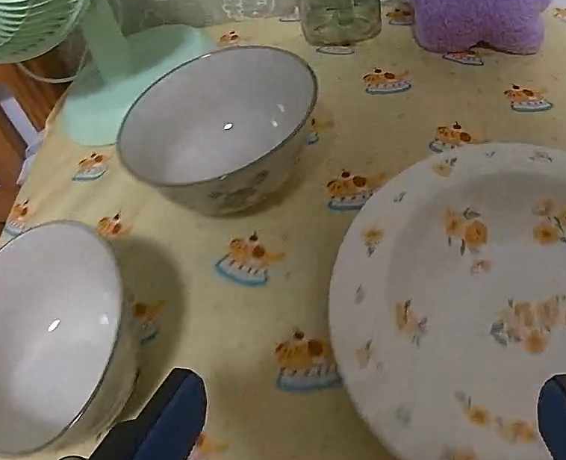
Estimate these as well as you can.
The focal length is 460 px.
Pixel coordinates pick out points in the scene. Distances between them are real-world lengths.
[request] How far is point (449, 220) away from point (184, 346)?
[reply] 0.168 metres or so.
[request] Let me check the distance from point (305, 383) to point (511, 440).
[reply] Best guess: 0.107 metres.
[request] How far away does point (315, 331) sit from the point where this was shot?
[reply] 0.244 metres, roughly.
